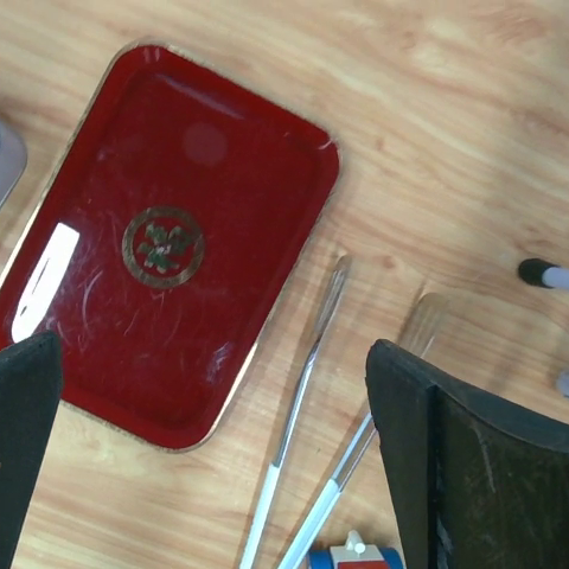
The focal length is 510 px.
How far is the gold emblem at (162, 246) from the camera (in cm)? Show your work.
True size ≈ 5.6 cm
Opposite edges: (129, 269), (197, 224)
Apparent size = √((197 - 129)² + (269 - 224)²) = 82 px
Depth = focal length × true size / apparent size = 510 × 5.6 / 82 = 34.8 cm
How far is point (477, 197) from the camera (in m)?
0.359
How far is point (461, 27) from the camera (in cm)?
35.7
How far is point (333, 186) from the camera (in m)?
0.347
